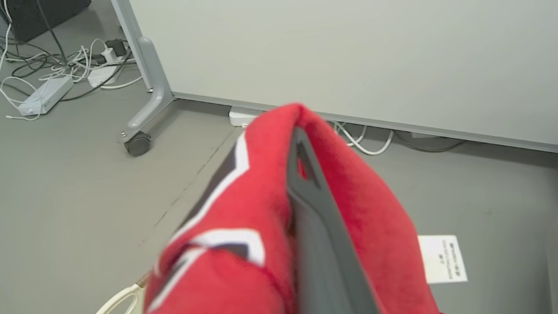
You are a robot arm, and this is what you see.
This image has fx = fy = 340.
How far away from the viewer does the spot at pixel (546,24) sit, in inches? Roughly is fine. ~19 in
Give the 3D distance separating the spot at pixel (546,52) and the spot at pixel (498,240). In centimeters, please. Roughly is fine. ~32 cm
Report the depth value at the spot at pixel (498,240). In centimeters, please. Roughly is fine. ~58 cm
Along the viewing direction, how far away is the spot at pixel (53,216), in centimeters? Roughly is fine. ~75 cm
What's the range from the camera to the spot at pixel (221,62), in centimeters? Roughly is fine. ~77 cm
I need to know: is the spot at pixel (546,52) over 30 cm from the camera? yep
